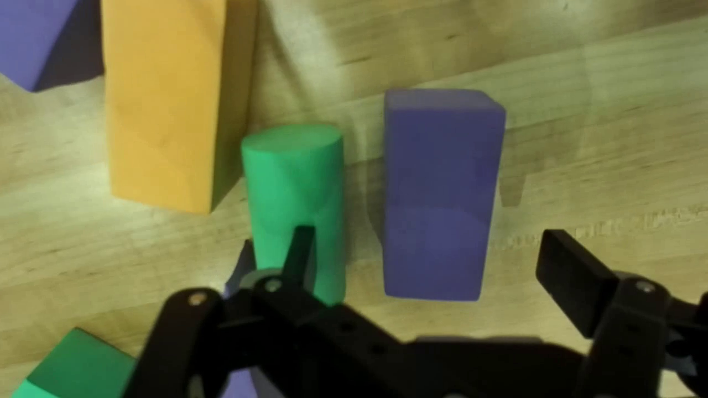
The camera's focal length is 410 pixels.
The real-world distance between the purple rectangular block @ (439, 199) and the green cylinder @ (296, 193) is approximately 4.9 cm.
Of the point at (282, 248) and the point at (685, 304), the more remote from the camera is the point at (282, 248).
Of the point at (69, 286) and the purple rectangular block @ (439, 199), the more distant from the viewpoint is the point at (69, 286).
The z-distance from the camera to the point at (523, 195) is 17.8 cm.
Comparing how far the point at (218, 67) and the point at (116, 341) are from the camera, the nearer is the point at (218, 67).
